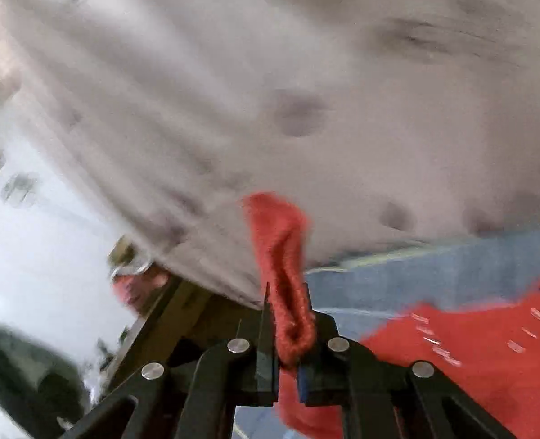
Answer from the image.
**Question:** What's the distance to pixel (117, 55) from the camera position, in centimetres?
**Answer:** The camera is 36.7 cm from pixel (117, 55).

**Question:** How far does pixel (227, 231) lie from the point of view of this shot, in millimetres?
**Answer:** I'd say 682 mm.

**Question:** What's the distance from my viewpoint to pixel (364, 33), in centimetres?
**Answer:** Its depth is about 20.0 cm.

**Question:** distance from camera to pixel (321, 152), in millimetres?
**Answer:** It's about 380 mm away.

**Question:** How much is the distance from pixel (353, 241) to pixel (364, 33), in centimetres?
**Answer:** Roughly 39.2 cm.

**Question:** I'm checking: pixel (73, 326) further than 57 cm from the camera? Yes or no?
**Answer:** Yes

